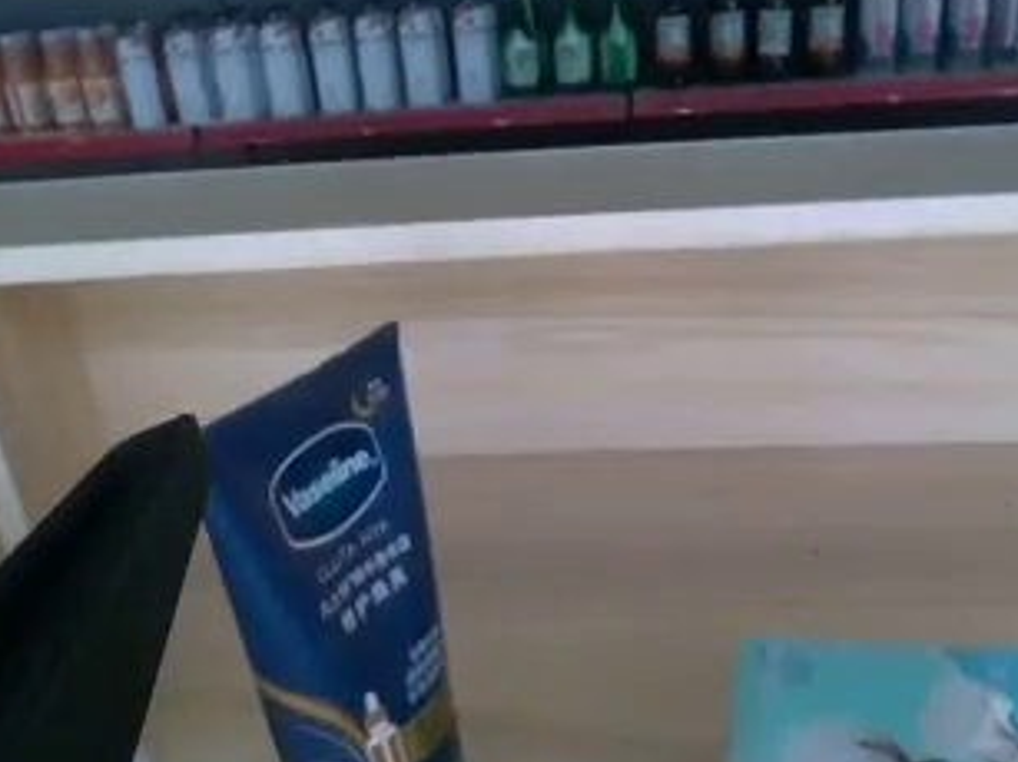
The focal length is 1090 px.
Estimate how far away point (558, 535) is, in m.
0.571
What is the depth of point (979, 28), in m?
1.651
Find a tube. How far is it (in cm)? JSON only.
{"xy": [313, 508], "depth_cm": 28.3}
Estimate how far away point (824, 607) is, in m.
0.503
